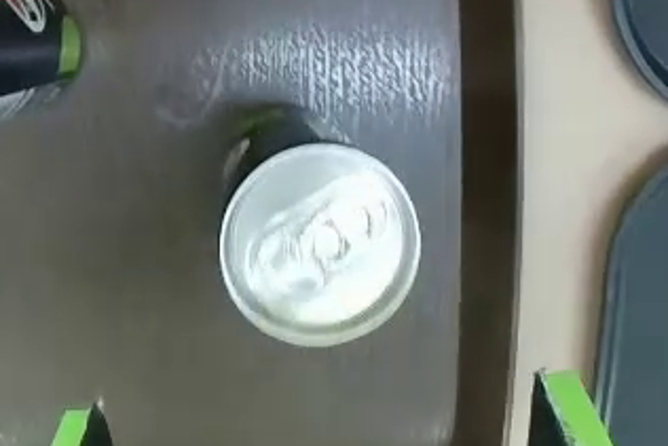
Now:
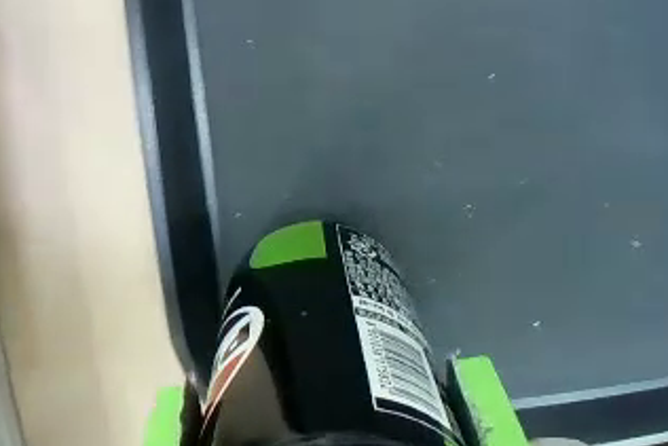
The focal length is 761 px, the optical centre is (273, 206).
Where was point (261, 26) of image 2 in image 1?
out of view
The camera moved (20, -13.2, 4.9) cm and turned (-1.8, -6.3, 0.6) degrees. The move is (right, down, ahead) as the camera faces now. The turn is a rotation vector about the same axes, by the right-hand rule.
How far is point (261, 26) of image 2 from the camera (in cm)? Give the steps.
Match in image 1: out of view, so can't triangulate
Depth ~ 20.7 cm
